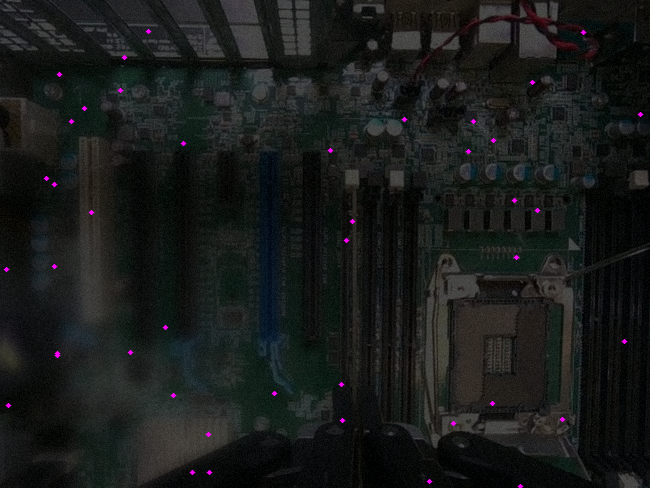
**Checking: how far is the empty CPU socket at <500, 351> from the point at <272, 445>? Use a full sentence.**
The actual distance between the empty CPU socket at <500, 351> and the point at <272, 445> is close to 14.7 cm.

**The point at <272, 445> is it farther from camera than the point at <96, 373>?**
no

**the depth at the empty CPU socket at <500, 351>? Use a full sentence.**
The empty CPU socket at <500, 351> is at a depth of 20.4 cm.

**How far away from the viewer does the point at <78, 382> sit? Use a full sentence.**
The range from the camera to the point at <78, 382> is 20.0 cm.

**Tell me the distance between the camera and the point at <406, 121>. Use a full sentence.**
Measured from the camera, the point at <406, 121> is 20.1 cm away.

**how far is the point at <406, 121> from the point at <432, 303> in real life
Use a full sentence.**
A string stretched from the point at <432, 303> to the point at <406, 121> would measure 9.3 cm.

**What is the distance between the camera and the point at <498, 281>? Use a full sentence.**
Seen from the camera, the point at <498, 281> lies at a depth of 20.4 cm.

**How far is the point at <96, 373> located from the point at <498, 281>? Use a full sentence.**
As the crow flies, the point at <96, 373> to the point at <498, 281> is 20.9 cm.

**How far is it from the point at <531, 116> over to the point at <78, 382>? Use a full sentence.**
The point at <78, 382> lies at a distance from the point at <531, 116> of about 26.7 cm.

